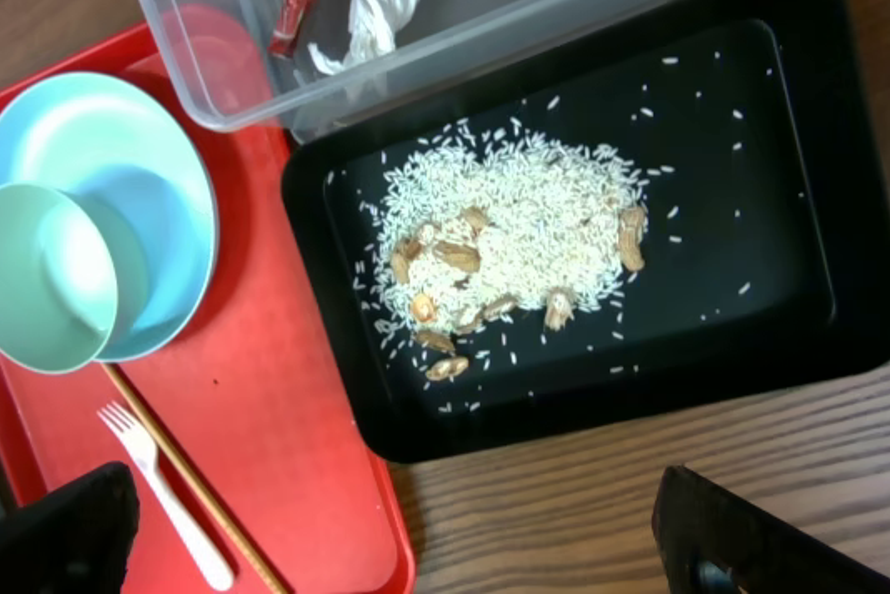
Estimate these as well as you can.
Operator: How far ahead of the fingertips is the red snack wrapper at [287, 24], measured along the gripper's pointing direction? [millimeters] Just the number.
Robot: 263
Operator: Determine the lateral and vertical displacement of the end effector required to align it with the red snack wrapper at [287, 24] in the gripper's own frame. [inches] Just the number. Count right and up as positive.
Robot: [-2.4, 3.2]
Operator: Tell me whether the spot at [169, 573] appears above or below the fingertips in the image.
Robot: Below.
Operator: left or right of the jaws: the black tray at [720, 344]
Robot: right
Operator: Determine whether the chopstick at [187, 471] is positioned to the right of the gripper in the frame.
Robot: No.
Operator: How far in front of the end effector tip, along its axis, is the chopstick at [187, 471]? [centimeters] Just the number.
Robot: 22.2
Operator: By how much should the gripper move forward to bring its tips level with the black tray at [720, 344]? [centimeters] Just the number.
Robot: 18.4
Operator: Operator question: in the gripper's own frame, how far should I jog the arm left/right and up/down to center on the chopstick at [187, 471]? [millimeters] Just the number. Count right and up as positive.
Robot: [-149, -203]
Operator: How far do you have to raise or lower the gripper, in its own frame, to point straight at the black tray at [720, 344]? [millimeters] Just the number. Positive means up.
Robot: -76
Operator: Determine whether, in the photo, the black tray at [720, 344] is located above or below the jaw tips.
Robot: Above.
